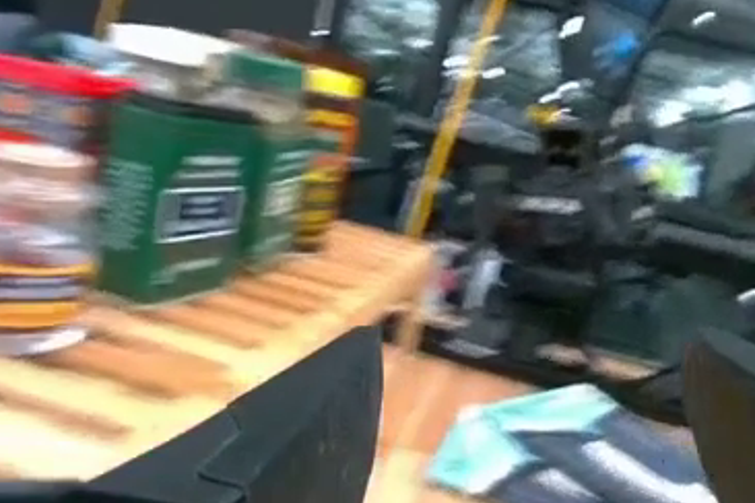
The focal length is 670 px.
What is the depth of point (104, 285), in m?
0.256
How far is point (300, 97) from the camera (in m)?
0.337
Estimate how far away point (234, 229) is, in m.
0.299
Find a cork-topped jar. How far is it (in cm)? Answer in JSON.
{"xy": [21, 252], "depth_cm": 19.4}
